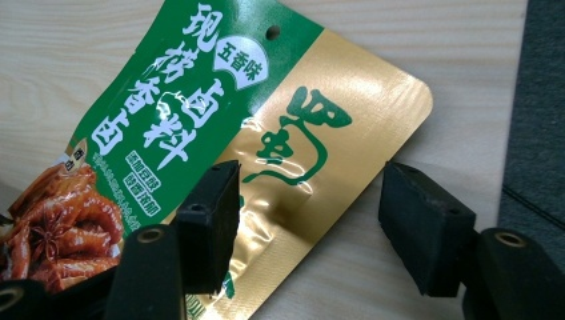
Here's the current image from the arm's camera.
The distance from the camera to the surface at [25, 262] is 15 centimeters.
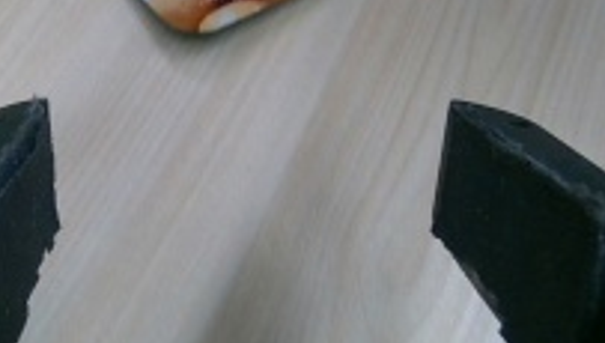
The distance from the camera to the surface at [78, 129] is 17 centimeters.
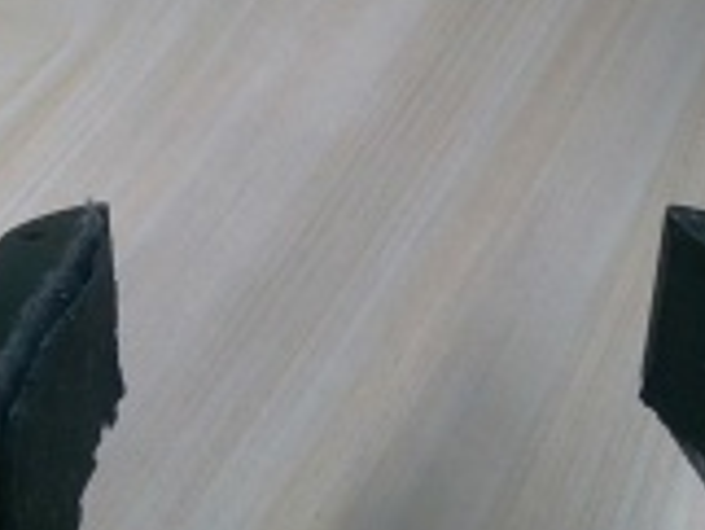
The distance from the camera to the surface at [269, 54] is 20 centimeters.
